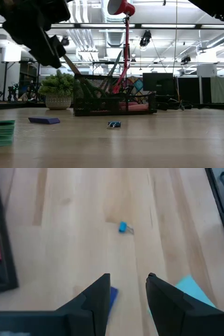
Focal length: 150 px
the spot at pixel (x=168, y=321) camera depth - 7.0cm
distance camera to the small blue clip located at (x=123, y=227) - 23.5cm
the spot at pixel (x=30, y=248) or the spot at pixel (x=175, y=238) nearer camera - the spot at pixel (x=30, y=248)
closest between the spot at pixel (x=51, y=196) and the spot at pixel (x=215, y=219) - the spot at pixel (x=51, y=196)
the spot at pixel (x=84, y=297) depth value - 6.9cm
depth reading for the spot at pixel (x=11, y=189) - 21.8cm
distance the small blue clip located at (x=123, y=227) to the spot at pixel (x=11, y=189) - 17.2cm
